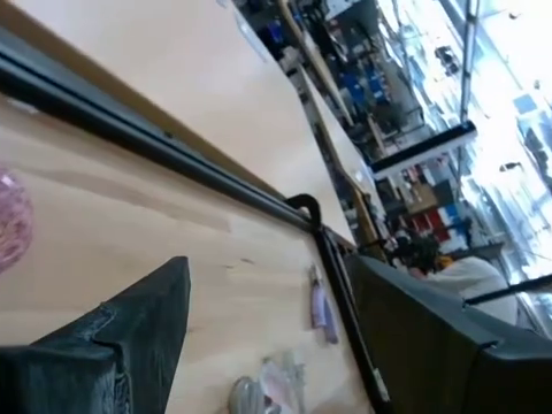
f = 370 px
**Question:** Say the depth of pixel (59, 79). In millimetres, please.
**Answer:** 263 millimetres

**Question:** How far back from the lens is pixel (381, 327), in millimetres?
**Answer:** 92 millimetres

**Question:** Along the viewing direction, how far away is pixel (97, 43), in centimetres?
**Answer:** 36.9 centimetres

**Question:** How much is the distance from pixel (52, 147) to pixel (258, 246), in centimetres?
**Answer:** 29.4 centimetres

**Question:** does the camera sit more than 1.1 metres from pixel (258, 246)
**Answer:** No

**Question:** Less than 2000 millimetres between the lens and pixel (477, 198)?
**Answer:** No

